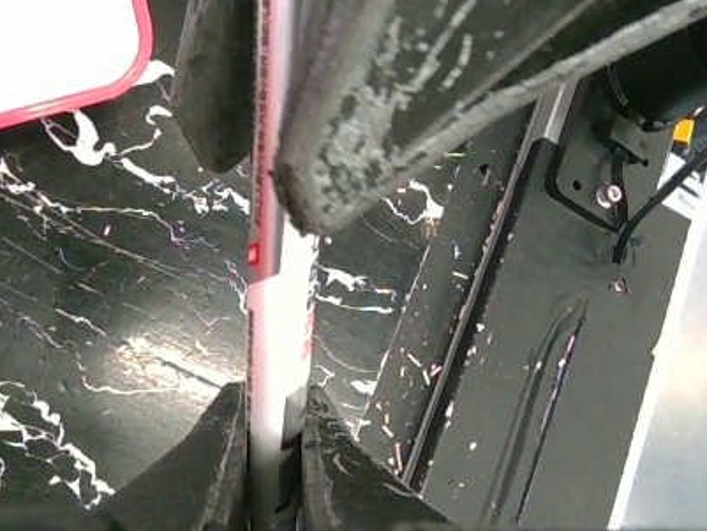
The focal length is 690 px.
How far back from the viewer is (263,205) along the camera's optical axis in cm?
9.6

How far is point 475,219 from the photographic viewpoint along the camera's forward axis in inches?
16.39

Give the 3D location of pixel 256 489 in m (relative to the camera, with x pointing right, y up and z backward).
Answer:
(-0.016, -0.038, -0.114)

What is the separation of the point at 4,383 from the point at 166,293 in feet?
0.268

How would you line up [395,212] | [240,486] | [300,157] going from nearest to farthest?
[300,157] < [240,486] < [395,212]

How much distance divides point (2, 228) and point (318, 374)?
0.534 ft

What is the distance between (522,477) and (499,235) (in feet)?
0.448

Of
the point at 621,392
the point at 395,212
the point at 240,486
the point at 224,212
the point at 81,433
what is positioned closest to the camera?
the point at 240,486

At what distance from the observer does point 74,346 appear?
0.295 metres

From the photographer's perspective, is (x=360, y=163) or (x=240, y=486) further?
(x=240, y=486)

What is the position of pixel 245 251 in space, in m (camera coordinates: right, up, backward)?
(-0.053, 0.007, -0.337)

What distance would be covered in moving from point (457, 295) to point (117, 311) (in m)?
0.193

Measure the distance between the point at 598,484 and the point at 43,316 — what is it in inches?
12.33

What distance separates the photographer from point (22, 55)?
0.875ft

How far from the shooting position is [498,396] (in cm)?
38.2

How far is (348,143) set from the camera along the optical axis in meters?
0.079

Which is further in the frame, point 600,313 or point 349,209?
point 600,313

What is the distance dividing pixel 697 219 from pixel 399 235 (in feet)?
0.705

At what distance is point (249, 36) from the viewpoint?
0.095 m

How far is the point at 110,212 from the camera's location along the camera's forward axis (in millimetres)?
312

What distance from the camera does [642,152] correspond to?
1.444 ft

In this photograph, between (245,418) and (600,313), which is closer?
(245,418)

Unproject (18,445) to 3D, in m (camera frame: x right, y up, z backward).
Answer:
(-0.144, -0.077, -0.278)
